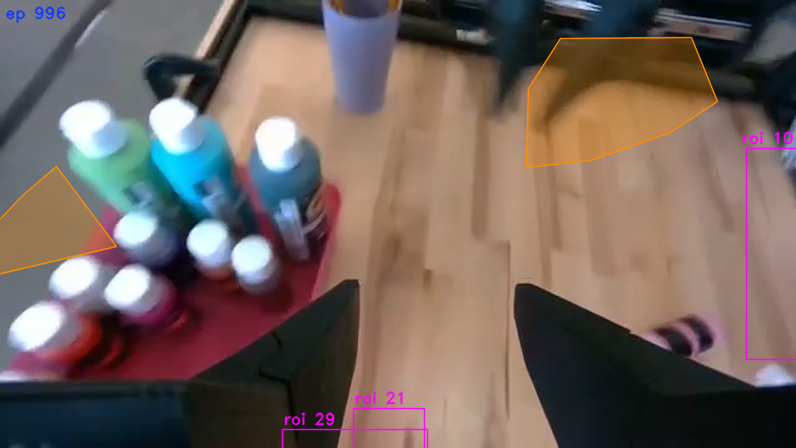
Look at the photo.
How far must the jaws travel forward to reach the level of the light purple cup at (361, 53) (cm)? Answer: Approximately 34 centimeters.
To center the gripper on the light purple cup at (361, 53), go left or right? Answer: Left for the light purple cup at (361, 53).
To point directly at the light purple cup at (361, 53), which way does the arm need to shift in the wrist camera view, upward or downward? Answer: Shift up.
